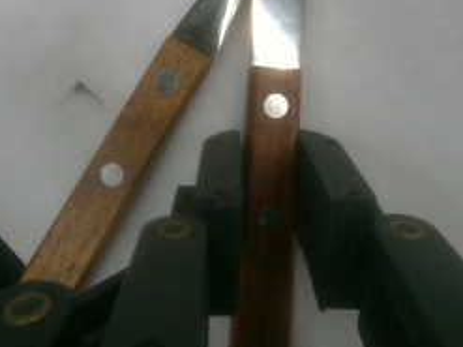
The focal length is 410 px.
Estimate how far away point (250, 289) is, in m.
0.088
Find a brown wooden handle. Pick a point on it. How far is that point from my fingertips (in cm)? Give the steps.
Where the fingertips would meet: at (263, 166), depth ≈ 11.2 cm
Brown wooden handle: at (81, 231), depth ≈ 10.3 cm
Ahead = object depth − fingertip depth = 10.3 − 11.2 = -0.9 cm
Right of the fingertips ≈ -4.7 cm
Down from the fingertips ≈ 1.6 cm
Straight-line distance = √(ahead² + right² + down²) = √((-0.9)² + (-4.7)² + 1.6²) = 5.0 cm
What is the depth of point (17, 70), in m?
0.116
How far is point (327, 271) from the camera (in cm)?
7.3
